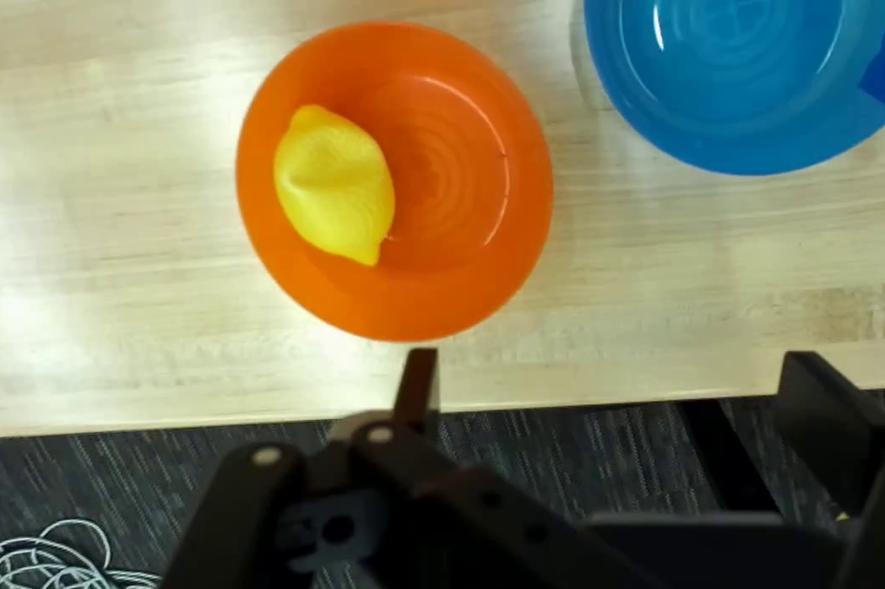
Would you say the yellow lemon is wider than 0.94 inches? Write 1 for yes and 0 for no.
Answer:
1
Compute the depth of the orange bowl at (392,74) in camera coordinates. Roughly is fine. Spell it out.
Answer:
Ten inches
